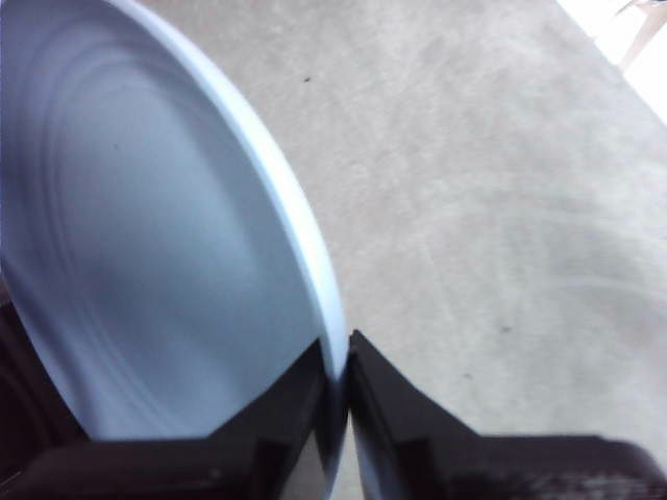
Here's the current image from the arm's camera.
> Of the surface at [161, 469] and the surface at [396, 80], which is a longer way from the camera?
the surface at [396, 80]
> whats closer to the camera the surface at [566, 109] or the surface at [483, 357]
the surface at [483, 357]
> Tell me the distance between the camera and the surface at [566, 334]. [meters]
approximately 0.364 m
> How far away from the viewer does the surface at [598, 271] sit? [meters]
approximately 0.402 m
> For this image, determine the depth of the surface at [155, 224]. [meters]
approximately 0.158 m
